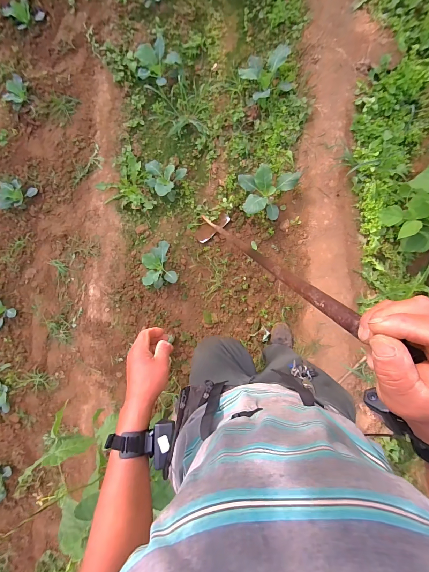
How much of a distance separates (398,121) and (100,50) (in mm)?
1756

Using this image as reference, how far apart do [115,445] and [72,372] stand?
4.744ft

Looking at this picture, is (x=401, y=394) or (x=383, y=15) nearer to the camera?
(x=401, y=394)

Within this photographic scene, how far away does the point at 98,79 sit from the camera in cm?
161.3

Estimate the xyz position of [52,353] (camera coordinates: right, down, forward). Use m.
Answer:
(-1.020, 0.424, 1.687)

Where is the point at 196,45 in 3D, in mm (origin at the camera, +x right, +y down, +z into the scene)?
(-106, -1417, 1583)

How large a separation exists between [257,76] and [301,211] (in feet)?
2.50

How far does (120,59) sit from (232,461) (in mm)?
2118

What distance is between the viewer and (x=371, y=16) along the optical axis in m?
1.40

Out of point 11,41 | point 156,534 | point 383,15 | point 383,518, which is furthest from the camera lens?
point 11,41

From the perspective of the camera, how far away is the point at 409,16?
1.39m

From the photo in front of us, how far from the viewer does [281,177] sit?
1464 mm

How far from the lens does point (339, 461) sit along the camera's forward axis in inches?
10.40

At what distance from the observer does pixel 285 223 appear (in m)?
1.47

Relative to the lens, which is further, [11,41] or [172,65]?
[11,41]

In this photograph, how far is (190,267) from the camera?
5.175 ft

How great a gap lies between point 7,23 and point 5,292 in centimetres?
174.5

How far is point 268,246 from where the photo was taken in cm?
150.5

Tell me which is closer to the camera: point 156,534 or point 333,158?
point 156,534

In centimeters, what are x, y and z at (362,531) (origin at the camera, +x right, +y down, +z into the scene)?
(10.3, 17.0, 18.6)

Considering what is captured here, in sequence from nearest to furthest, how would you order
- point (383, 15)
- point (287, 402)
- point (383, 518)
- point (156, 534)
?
point (383, 518)
point (156, 534)
point (287, 402)
point (383, 15)

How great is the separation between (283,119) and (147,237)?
3.328 ft

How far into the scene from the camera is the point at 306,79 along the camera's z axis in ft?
4.75
